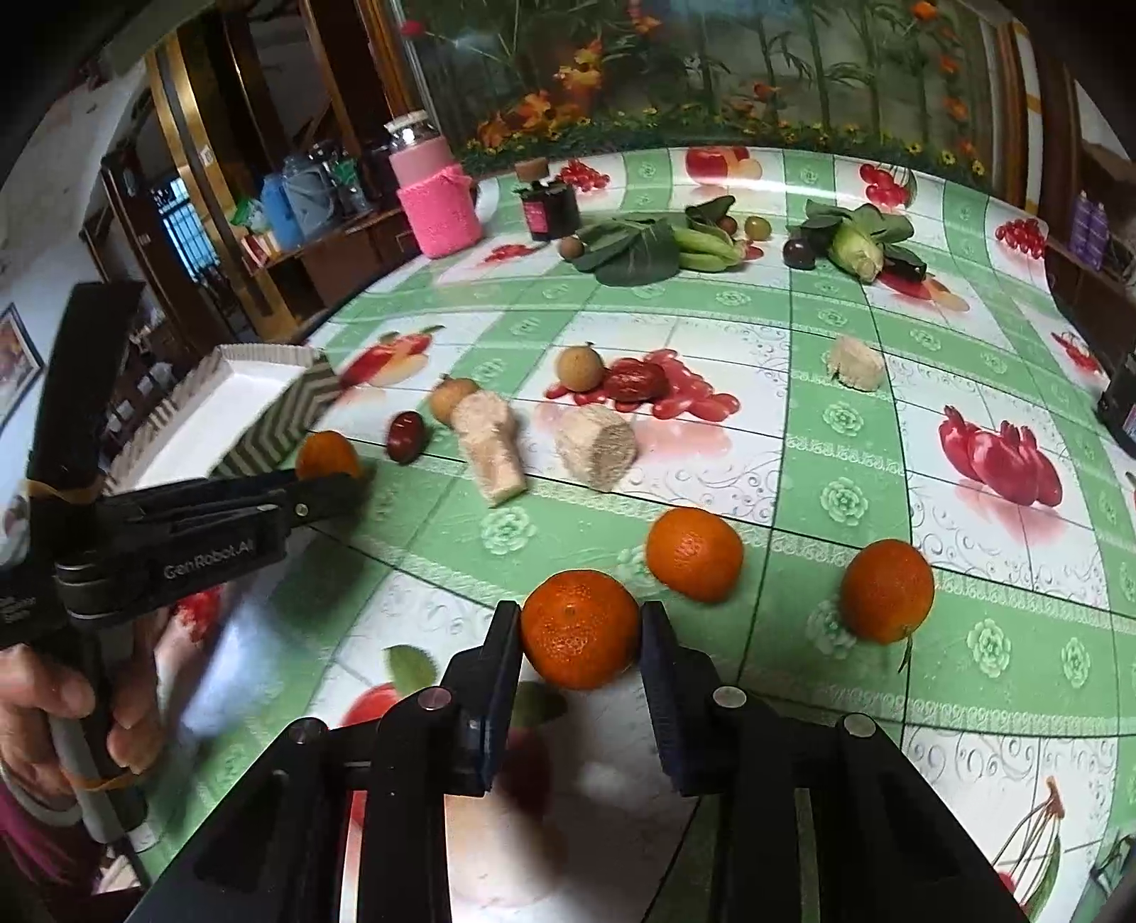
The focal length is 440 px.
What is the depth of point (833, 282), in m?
0.254
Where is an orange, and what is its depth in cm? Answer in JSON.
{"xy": [577, 620], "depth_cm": 10.5}
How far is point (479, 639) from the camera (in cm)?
14.3
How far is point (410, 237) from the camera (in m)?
1.216
